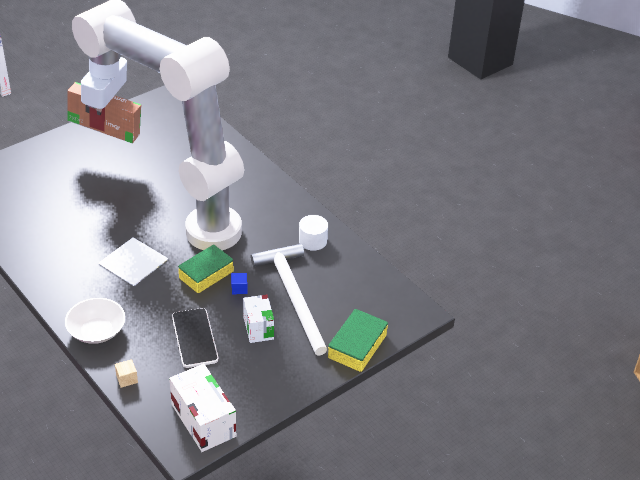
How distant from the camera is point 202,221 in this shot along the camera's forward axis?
237.8 cm

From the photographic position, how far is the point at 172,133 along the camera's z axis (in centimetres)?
269.1

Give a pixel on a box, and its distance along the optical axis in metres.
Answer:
(203, 407), 1.993 metres

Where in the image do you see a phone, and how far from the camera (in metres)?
(194, 338), 2.205 metres

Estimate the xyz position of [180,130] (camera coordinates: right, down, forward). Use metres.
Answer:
(-0.334, -0.262, 2.701)

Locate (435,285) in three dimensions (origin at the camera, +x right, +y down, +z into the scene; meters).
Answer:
(0.370, 0.146, 3.613)

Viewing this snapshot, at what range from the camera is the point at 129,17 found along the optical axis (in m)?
2.34

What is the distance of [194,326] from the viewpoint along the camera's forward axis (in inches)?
87.71

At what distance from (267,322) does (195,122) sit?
417 mm

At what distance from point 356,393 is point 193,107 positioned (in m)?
1.34

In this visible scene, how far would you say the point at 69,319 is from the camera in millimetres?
2205

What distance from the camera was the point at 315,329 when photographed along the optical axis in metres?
2.21

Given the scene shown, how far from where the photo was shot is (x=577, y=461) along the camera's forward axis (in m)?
3.13

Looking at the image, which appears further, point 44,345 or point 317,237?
point 44,345

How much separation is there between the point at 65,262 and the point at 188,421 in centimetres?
52.5

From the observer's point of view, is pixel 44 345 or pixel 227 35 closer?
pixel 44 345

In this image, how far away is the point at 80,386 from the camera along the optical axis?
3258 millimetres

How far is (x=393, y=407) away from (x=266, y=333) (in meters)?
1.13
